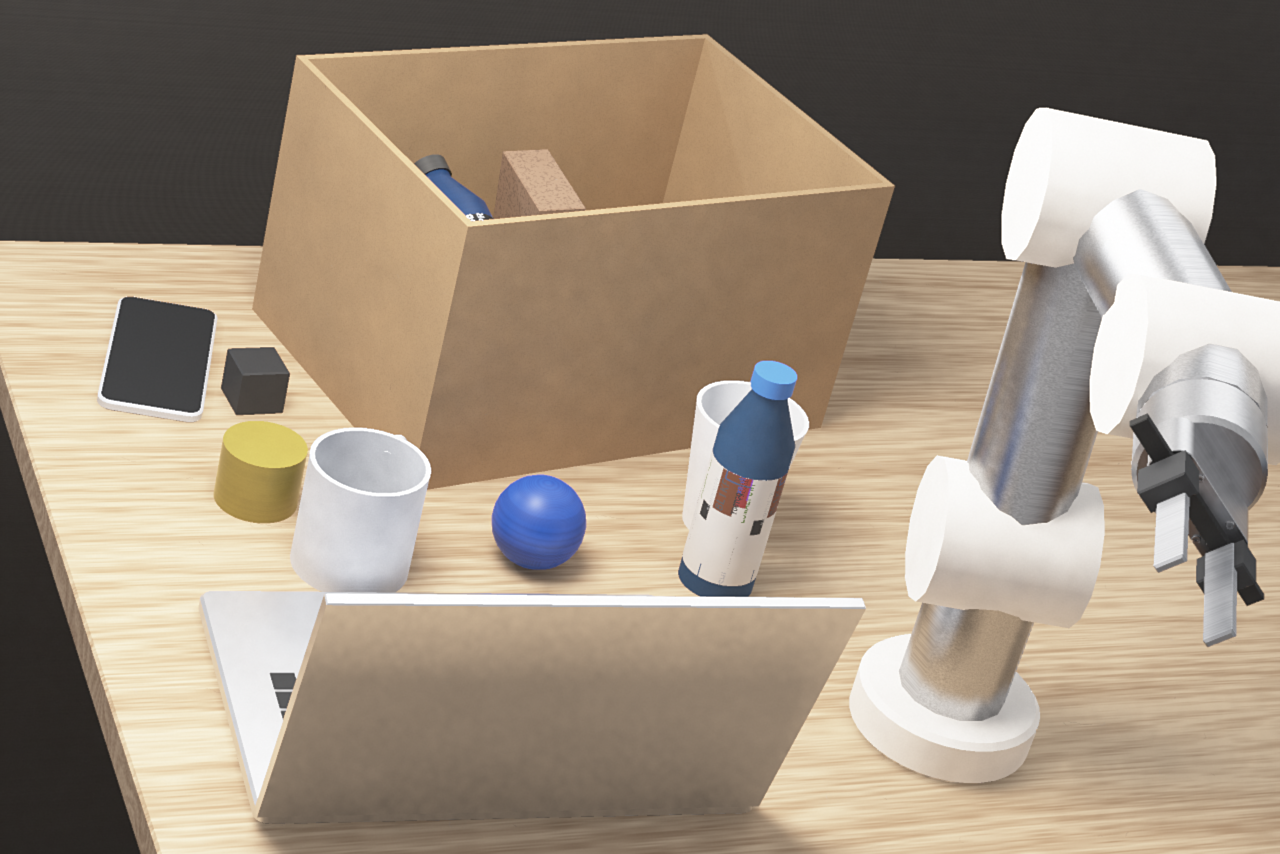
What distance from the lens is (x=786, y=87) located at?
8.566 ft

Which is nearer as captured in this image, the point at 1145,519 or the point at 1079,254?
the point at 1079,254

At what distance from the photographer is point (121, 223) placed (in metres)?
2.437

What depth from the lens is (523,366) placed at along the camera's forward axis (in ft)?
6.428

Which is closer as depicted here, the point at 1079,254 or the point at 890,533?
the point at 1079,254

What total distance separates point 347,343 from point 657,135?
383mm

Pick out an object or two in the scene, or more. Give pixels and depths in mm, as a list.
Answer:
- phone (158,359): 2027 mm
- cylinder (260,472): 1869 mm

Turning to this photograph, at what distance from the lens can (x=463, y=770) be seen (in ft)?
5.349

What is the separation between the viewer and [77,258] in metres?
2.143

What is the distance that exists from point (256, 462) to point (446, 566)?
0.493 feet

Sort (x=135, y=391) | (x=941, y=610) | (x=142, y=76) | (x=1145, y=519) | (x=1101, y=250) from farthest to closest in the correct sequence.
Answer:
(x=142, y=76) > (x=1145, y=519) > (x=135, y=391) > (x=941, y=610) > (x=1101, y=250)

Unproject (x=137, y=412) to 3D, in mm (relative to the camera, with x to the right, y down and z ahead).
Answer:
(-363, -10, 1970)

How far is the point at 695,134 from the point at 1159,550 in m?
0.926

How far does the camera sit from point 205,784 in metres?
1.645

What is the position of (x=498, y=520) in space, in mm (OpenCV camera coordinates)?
(-98, 65, 1891)

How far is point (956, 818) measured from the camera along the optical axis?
5.856 feet

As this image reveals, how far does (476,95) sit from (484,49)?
1.56 inches

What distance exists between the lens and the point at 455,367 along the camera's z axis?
192.3 centimetres
